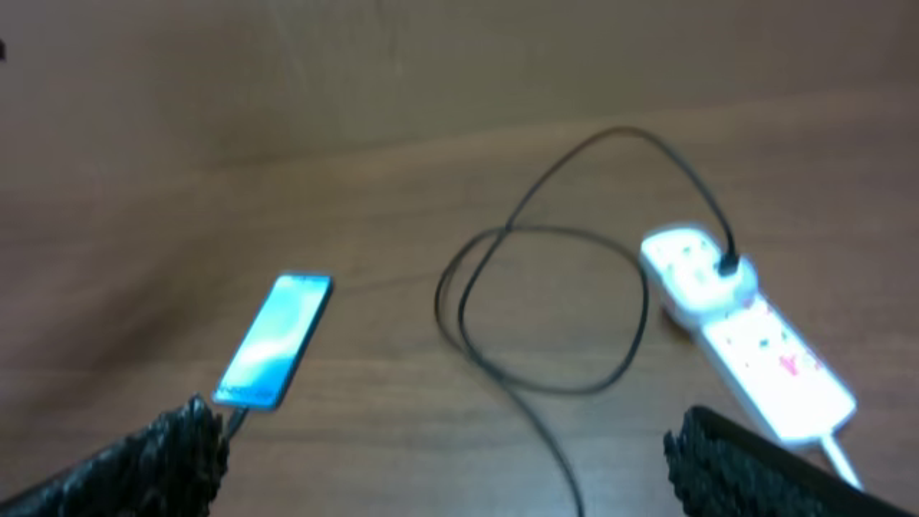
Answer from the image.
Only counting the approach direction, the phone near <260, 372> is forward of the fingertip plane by 30.3 centimetres.
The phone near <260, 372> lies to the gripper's left.
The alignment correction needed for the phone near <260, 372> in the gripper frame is 19.8 centimetres left and 22.9 centimetres down.
